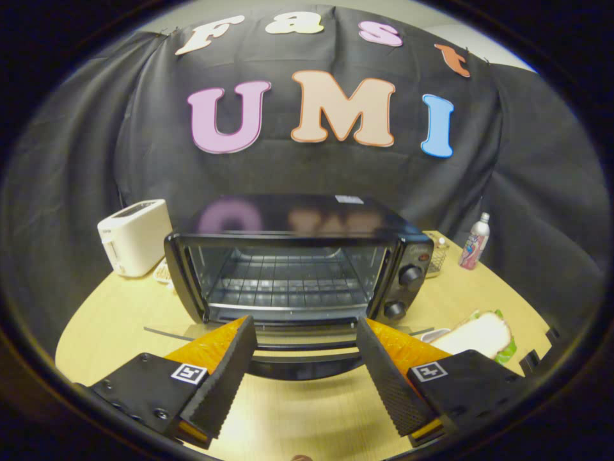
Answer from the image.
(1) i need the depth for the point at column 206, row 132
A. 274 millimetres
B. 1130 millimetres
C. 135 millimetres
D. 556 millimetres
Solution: D
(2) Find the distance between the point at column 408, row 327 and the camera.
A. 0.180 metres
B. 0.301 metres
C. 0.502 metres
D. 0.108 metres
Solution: B
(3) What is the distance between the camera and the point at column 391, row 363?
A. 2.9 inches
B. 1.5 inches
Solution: A
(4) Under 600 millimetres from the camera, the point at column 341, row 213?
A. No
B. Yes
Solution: B
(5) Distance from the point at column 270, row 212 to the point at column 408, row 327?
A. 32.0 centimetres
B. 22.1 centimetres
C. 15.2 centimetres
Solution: A
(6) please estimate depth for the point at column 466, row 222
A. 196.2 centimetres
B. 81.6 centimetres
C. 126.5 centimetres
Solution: B
